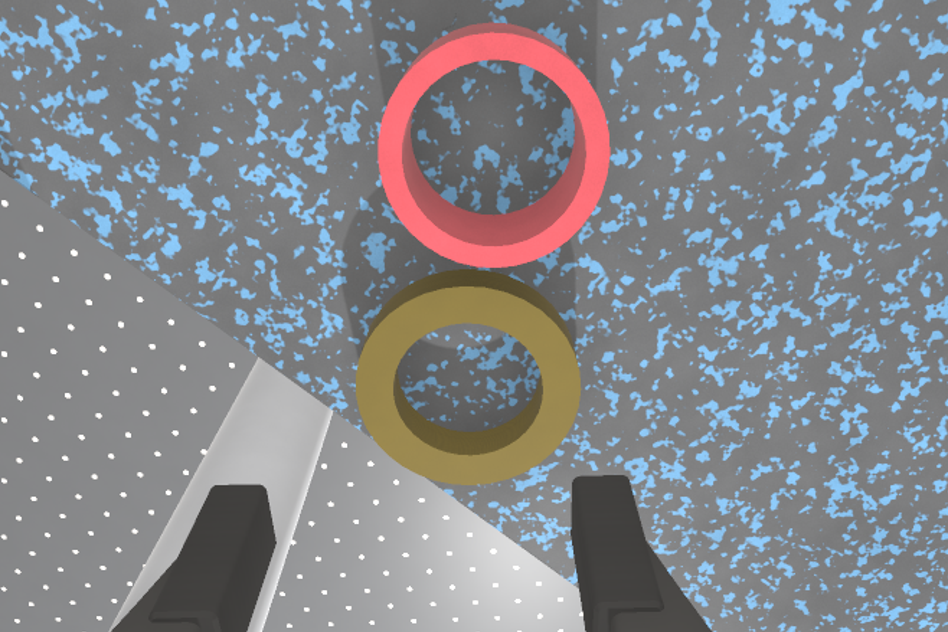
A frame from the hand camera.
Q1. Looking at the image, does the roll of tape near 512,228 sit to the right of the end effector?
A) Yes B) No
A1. A

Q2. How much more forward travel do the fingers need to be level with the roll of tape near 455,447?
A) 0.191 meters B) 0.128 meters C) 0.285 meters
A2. C

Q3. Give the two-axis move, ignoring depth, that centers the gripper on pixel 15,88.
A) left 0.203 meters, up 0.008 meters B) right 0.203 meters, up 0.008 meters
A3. A

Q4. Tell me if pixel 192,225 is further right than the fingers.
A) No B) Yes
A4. A

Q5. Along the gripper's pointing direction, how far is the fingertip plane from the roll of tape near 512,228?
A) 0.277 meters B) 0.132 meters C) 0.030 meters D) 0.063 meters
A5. A

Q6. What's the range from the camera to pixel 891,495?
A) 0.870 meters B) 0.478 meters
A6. B

